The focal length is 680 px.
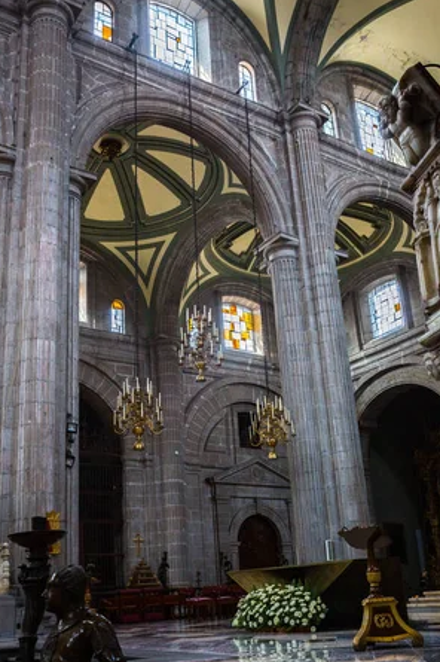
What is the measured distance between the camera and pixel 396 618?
217 inches

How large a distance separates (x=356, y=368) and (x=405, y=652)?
18149 millimetres

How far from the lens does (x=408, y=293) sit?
2205 centimetres

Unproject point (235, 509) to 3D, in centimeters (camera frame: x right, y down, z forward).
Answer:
(47, 542, 2045)

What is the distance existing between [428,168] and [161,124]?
35.7 feet

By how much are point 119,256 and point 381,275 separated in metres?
8.71

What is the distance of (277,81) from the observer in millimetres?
16837

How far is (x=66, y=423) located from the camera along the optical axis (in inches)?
394

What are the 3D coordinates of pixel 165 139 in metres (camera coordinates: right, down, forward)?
(-1.32, -4.64, 16.79)

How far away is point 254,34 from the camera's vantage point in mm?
16903

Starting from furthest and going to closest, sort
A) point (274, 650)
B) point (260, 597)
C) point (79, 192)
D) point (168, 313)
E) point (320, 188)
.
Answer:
point (168, 313) > point (320, 188) > point (79, 192) > point (260, 597) > point (274, 650)

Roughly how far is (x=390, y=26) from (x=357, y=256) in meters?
7.02

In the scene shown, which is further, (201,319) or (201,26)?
(201,26)

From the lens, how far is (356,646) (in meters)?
5.28

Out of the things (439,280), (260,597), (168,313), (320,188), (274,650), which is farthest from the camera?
(168,313)

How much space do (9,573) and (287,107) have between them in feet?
40.2

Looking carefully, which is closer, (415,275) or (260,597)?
(260,597)

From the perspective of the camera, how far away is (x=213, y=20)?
16.4 metres

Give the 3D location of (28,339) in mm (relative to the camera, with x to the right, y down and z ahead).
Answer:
(-2809, 133, 9967)

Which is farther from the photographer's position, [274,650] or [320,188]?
[320,188]

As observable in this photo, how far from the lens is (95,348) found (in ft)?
63.7

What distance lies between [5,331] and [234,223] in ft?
37.2

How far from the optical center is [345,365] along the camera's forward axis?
13986 millimetres
